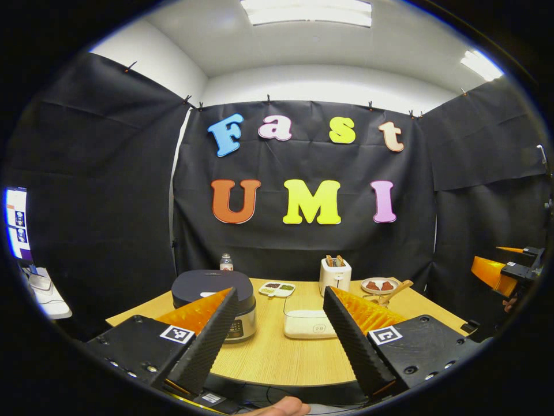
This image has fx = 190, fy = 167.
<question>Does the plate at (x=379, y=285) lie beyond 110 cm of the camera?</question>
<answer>no</answer>
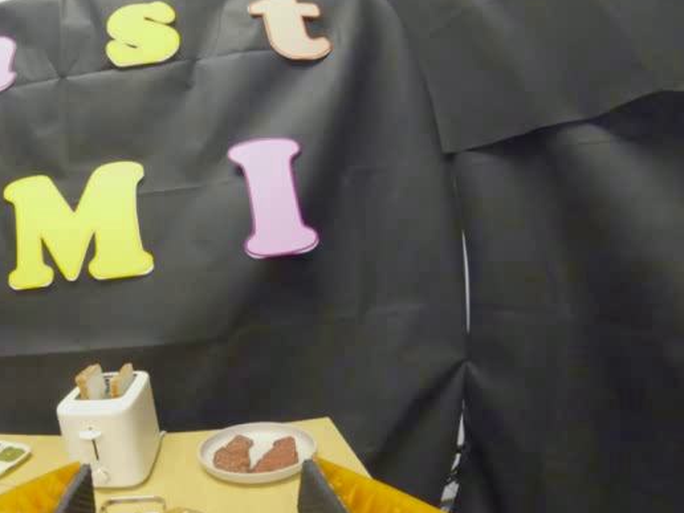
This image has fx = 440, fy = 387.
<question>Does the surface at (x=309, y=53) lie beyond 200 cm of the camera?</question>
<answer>no</answer>
